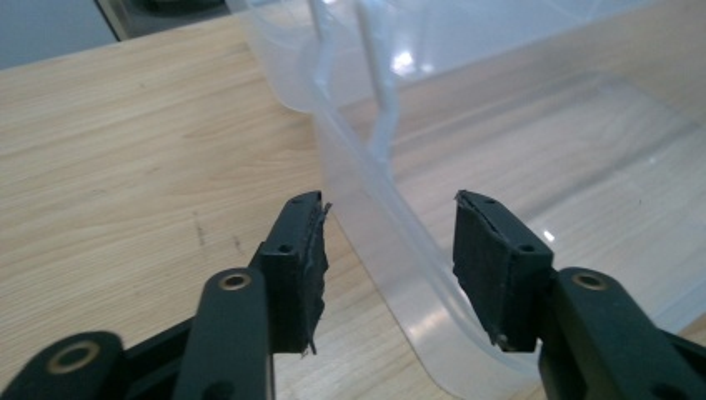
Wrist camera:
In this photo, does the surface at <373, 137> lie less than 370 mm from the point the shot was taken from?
Yes.
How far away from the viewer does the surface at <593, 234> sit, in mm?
Estimated at 236 mm.
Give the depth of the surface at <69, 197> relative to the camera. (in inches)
The depth is 10.2 in.
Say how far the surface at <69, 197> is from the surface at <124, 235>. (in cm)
~6.1 cm
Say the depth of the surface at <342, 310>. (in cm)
20.8 cm from the camera.
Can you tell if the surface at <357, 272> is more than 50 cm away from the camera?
No.
